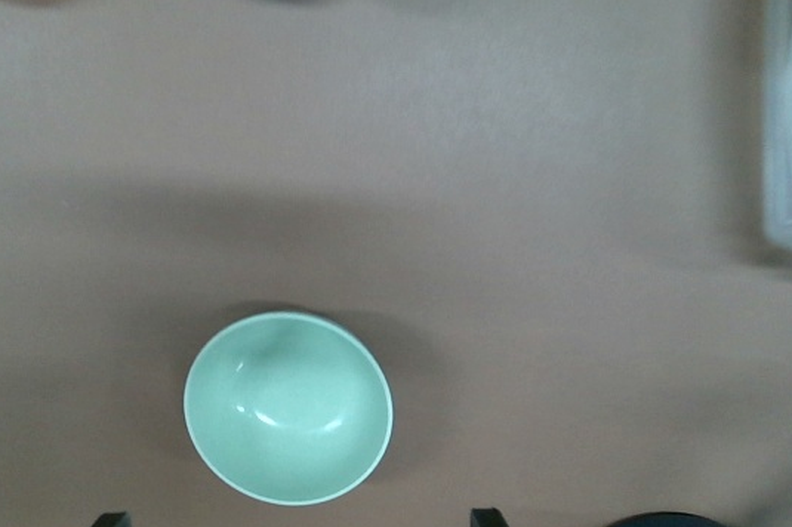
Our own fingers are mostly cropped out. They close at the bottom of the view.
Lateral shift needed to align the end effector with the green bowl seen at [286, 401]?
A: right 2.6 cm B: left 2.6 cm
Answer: B
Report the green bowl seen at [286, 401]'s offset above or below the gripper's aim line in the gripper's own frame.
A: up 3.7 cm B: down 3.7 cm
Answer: B
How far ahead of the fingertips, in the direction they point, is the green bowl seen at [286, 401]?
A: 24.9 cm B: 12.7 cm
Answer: A
